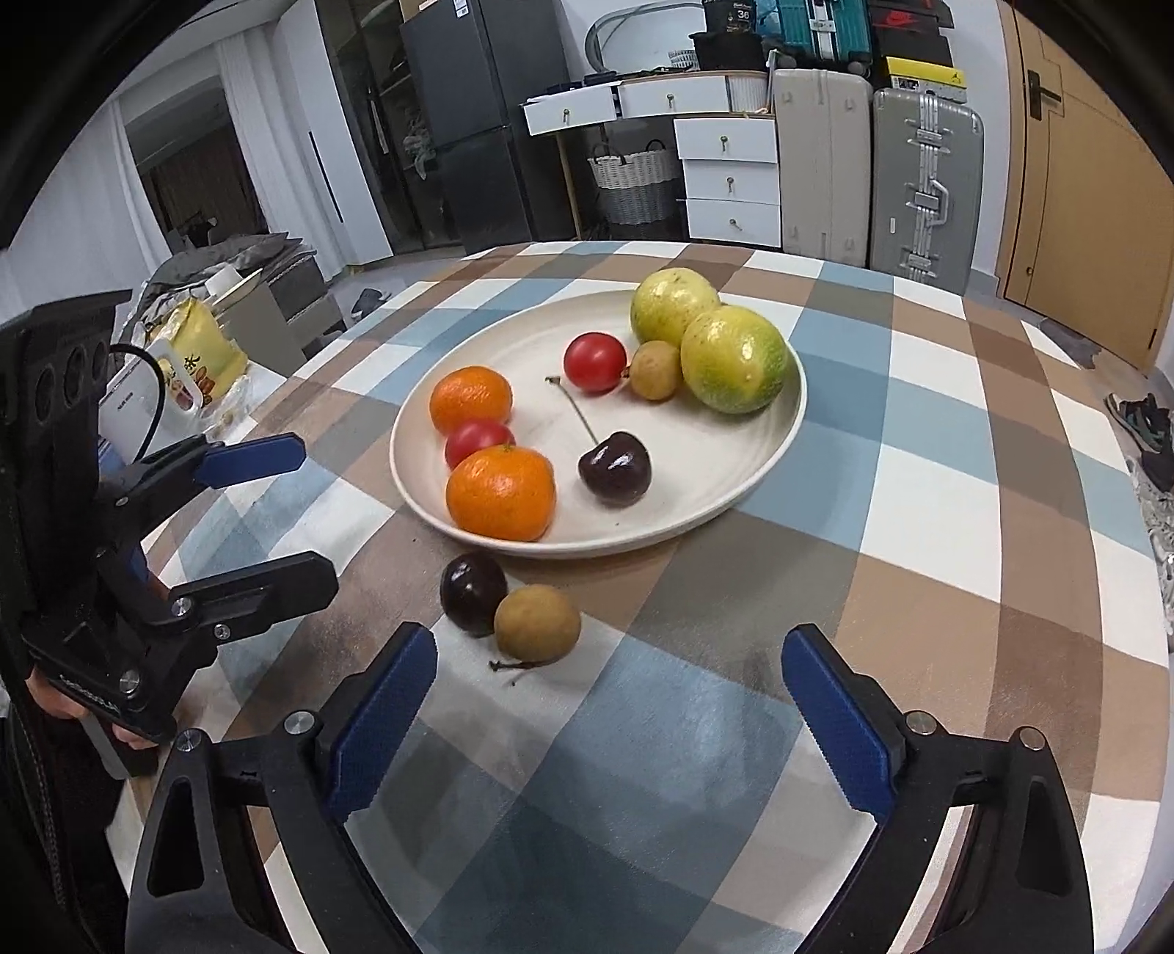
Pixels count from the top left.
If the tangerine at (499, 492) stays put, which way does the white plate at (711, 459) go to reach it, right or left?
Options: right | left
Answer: left
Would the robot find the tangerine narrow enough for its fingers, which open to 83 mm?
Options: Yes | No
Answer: Yes
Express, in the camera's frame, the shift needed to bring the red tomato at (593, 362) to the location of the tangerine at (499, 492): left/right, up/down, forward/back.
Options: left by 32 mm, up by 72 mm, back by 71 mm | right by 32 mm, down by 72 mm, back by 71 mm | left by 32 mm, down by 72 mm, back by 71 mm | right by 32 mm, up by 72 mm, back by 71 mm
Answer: left by 32 mm, down by 72 mm, back by 71 mm
